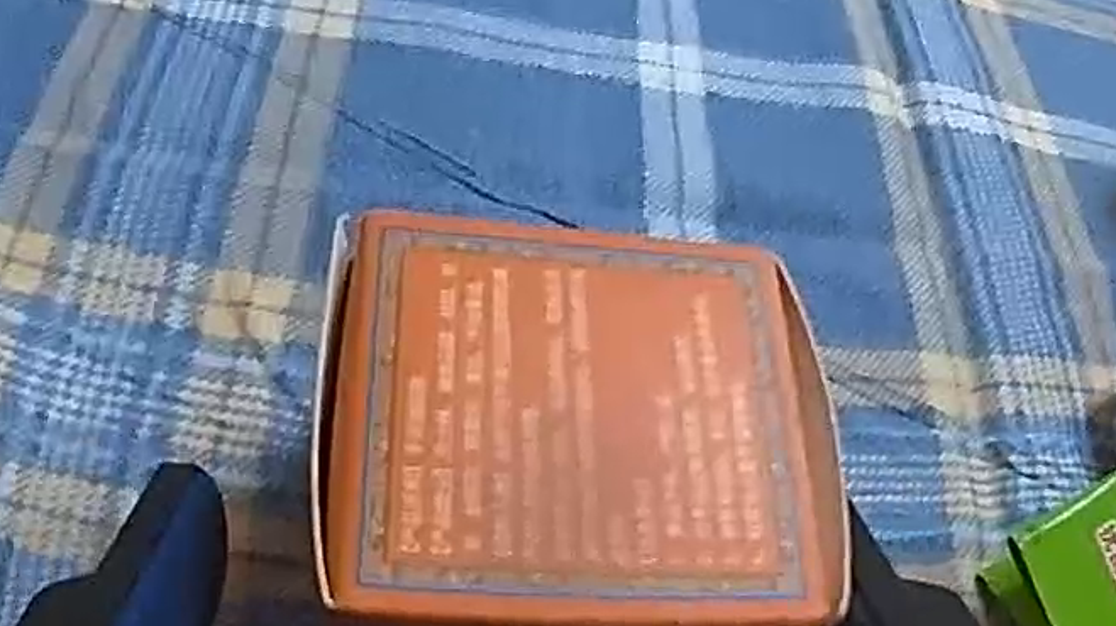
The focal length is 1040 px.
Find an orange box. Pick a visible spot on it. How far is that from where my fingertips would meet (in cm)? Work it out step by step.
Where the fingertips would meet: pixel (502, 487), depth ≈ 13.1 cm
Orange box: pixel (578, 489), depth ≈ 9.3 cm
Forward = object depth − fingertip depth = 9.3 − 13.1 = -3.8 cm
Right of the fingertips ≈ 0.7 cm
Down from the fingertips ≈ -1.0 cm
Straight-line distance = √(forward² + right² + down²) = √((-3.8)² + 0.7² + (-1.0)²) = 4.0 cm
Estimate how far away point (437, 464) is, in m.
0.093
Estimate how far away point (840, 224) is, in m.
0.180
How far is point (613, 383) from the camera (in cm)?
10.0
